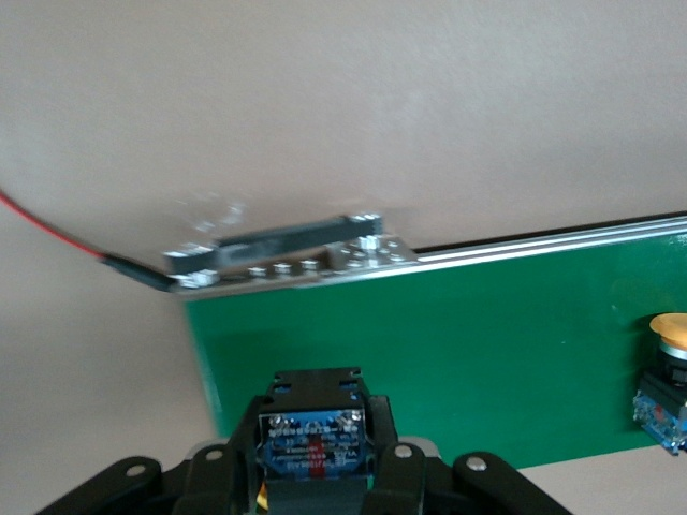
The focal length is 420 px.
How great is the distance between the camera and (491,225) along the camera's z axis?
299 mm

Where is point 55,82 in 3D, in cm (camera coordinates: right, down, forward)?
(-17.6, -10.9, 24.9)

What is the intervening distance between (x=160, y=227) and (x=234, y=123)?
0.086 metres

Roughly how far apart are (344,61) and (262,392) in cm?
20.9

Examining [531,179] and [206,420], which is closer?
[531,179]

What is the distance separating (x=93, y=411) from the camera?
0.311 metres

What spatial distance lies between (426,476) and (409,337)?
130mm

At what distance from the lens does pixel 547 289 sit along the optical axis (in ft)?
0.782

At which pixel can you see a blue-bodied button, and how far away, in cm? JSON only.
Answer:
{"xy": [662, 420], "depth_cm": 25.0}

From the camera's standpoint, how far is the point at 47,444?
0.315 m

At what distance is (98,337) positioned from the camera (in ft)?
0.970

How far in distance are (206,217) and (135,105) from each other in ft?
0.262

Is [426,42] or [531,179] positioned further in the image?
[531,179]

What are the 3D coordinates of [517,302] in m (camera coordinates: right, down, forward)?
(0.099, 0.023, 0.239)

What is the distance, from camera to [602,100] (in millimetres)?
282

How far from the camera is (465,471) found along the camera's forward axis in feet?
0.346

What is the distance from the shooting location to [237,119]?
0.868ft

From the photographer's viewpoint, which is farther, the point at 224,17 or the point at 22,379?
the point at 22,379
